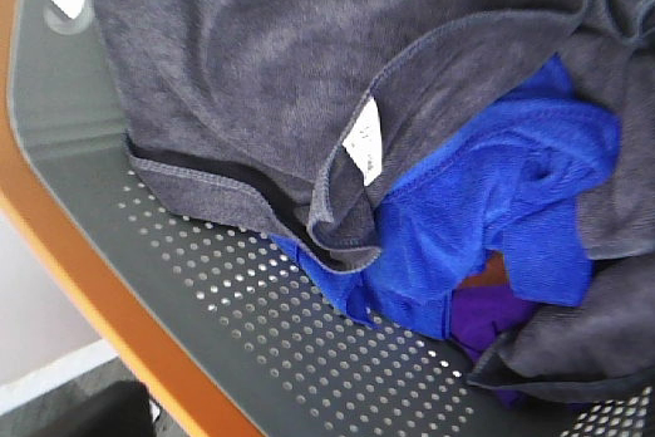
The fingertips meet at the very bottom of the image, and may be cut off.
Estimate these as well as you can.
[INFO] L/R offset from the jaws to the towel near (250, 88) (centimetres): left: 7.6
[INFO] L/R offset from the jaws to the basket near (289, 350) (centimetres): left: 6.0
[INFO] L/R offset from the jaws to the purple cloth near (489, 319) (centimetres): right: 6.0
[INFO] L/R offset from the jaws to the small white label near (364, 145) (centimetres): left: 1.3
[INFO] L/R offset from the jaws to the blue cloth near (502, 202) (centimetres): right: 5.7
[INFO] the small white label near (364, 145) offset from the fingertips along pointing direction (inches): 6.9
